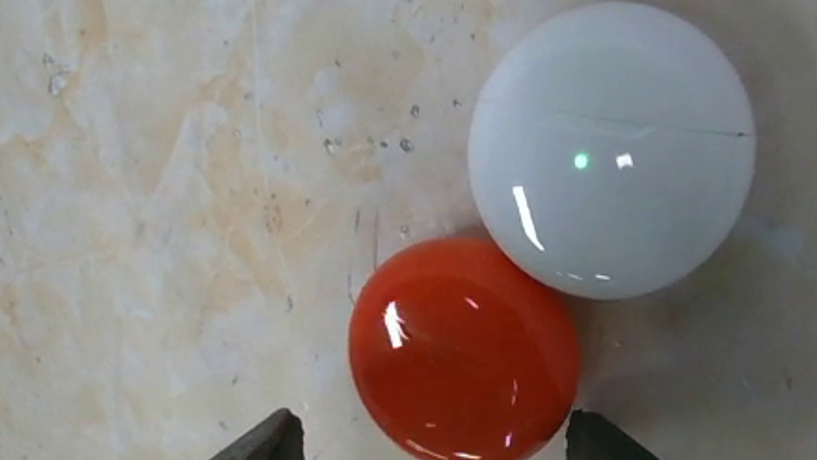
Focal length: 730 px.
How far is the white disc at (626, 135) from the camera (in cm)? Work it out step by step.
Physical span ≈ 4.8 cm
Edge pixels: (508, 255), (715, 47)
Span in pixels = √((715 − 508)² + (255 − 47)²) = 293 px
Depth = focal length × physical span / span in pixels = 730 × 4.8 / 293 = 12.0 cm
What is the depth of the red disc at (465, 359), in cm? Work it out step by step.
Physical span ≈ 4.7 cm
Edge pixels: (369, 283), (556, 431)
Span in pixels = √((556 − 369)² + (431 − 283)²) = 238 px
Depth = focal length × physical span / span in pixels = 730 × 4.7 / 238 = 14.4 cm
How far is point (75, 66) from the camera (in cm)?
20.5
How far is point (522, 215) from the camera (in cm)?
12.9
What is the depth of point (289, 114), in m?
0.172
